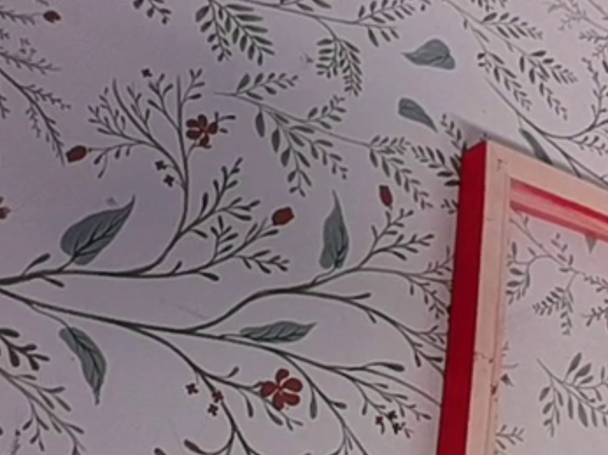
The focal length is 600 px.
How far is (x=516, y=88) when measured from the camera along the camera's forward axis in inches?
12.34

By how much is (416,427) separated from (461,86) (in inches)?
6.78

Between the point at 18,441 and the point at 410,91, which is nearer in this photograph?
the point at 18,441

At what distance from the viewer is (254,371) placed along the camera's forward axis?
21.9cm

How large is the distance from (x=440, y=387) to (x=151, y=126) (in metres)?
0.162

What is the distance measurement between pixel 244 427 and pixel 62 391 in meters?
0.067

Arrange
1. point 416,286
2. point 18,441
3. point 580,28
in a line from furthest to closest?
point 580,28 → point 416,286 → point 18,441

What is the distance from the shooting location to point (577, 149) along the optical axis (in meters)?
0.322

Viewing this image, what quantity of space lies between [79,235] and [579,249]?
0.819 ft

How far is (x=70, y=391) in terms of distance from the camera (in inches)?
7.57

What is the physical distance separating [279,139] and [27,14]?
11.9 cm

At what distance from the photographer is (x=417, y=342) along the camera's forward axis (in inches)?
9.80

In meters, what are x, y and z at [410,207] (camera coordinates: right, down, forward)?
(0.048, -0.009, 0.265)

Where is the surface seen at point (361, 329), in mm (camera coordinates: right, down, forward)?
(23, 42, 241)

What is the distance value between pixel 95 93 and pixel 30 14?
0.046 meters

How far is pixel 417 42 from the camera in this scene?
0.292 meters

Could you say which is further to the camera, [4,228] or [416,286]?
[416,286]

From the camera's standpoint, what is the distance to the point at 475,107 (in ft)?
0.974

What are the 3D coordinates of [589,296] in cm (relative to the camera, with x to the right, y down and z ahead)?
(15.4, 3.9, 29.6)

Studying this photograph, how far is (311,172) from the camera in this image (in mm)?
250

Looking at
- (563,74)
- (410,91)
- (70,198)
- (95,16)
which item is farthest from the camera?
(563,74)

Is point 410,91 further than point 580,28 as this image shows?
No

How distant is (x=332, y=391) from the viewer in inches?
8.99
